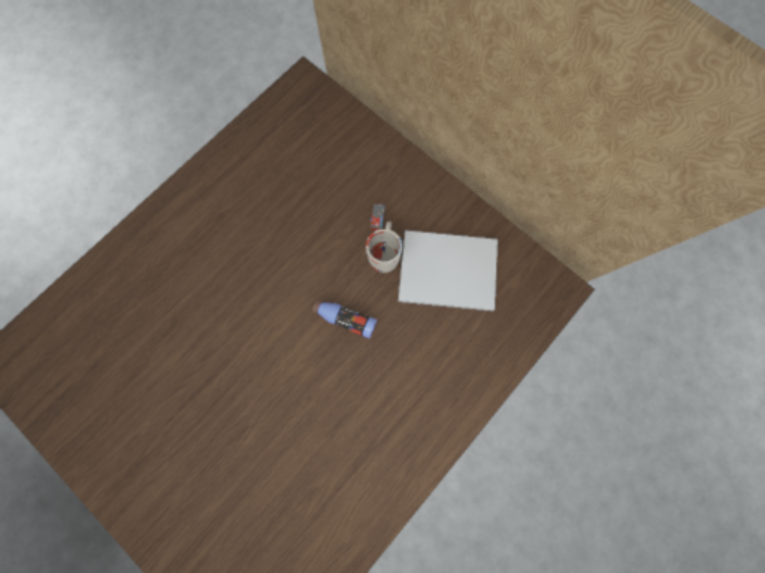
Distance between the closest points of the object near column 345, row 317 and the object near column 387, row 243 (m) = 0.107 metres
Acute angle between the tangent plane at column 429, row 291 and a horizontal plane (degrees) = 0 deg
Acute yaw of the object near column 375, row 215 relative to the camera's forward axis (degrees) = 8 deg
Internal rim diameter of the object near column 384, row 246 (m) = 0.068 metres
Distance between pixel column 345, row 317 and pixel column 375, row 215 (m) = 0.252 metres
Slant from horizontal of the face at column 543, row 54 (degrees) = 90 deg
